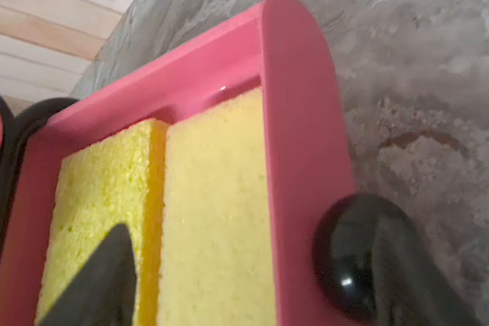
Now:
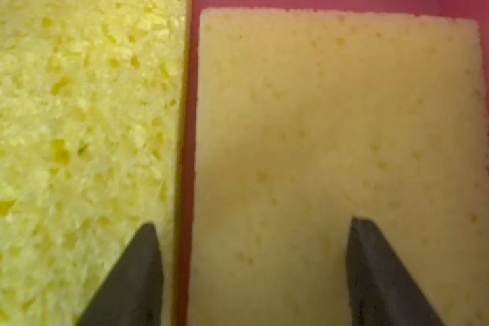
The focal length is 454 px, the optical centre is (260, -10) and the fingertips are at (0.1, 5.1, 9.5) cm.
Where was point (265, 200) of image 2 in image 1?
[190, 228]
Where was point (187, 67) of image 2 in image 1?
[152, 173]
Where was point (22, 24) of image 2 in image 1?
[95, 175]
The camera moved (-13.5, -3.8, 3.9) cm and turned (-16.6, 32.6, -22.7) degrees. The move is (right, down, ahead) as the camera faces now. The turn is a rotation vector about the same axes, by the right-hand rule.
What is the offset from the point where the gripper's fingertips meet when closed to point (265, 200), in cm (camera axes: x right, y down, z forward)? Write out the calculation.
Same point in image 1: (190, 228)
Lens distortion: small
Without the rotation = (190, 228) rotated by (16.6, -32.6, 22.7) degrees = (-201, 18)
Disparity in x = -201 - 265 = -466 px
Pixels from centre = -201 - 260 = -461 px
Depth = (focal length · move right - pixels from centre · move ahead) / disparity = (454 · (-13.5) - (-461) · 3.9) / (-466) = (-6129 - (-1797.9)) / (-466) = -4331.1 / (-466) = 9.3 cm
Right of the camera ≈ 0.1 cm
Down from the camera ≈ 4.0 cm
Offset = (right, down, depth) - fingertips = (0.1, 4.0, 9.3) - (0.1, 5.1, 9.5) = (0.0, -1.1, -0.2) cm
Between the fingers? maybe
